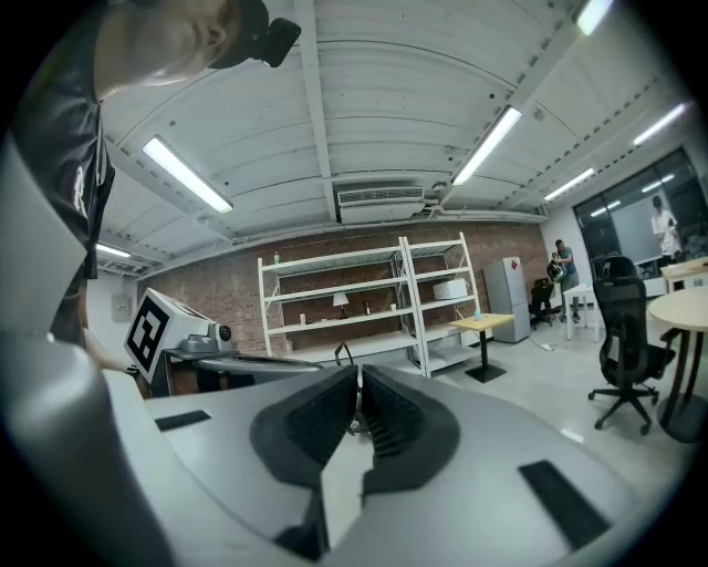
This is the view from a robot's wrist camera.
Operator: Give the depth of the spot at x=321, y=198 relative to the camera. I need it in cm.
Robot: It's roughly 253.9 cm from the lens.
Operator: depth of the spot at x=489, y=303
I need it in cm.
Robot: Around 291.8 cm.
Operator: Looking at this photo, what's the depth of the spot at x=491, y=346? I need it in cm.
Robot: Estimated at 260.0 cm.
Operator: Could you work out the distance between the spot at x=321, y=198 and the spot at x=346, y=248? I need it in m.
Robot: ~0.969 m
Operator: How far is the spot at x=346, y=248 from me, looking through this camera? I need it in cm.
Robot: Somewhere near 298.2 cm.
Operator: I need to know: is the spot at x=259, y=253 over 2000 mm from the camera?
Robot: yes
